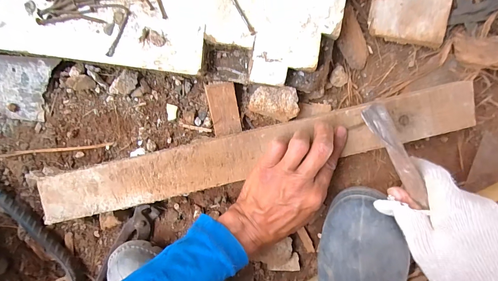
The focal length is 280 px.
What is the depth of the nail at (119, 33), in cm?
30.7
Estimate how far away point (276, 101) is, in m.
0.326
